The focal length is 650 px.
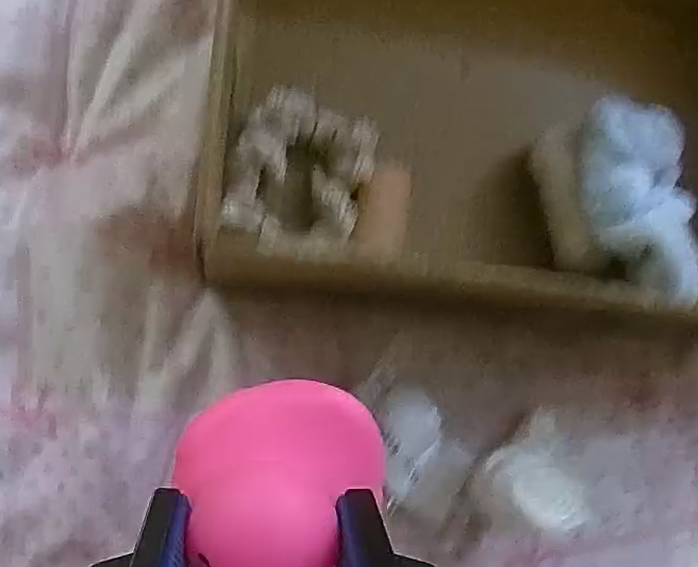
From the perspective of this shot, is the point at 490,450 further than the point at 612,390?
No

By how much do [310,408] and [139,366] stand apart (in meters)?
0.116

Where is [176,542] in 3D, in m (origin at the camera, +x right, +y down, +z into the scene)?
(-0.028, 0.043, 0.100)

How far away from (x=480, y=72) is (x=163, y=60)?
0.149 meters

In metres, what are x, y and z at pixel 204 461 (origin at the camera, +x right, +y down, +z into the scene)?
(-0.028, 0.035, 0.121)

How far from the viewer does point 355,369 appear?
24.4 cm

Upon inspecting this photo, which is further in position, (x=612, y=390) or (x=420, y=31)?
(x=420, y=31)

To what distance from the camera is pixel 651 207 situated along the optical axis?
0.789 ft

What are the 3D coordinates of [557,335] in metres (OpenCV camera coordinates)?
(0.091, 0.021, 0.271)

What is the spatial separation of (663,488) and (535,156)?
15.4 cm

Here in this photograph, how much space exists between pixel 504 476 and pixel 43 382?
16.0 cm

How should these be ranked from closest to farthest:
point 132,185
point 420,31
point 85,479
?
point 85,479 < point 132,185 < point 420,31

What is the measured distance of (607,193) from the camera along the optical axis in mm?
249

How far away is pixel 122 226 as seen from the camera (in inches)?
9.41

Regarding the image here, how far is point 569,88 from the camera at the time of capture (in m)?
0.305

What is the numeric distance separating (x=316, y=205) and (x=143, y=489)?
128mm

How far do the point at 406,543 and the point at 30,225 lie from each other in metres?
0.184

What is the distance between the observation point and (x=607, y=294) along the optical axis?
187mm

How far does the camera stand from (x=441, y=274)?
0.578 feet

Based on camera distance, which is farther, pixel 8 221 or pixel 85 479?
pixel 8 221

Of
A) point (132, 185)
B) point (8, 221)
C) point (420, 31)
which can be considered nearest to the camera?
point (8, 221)

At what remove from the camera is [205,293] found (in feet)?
0.806

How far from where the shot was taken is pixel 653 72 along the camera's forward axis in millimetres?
318
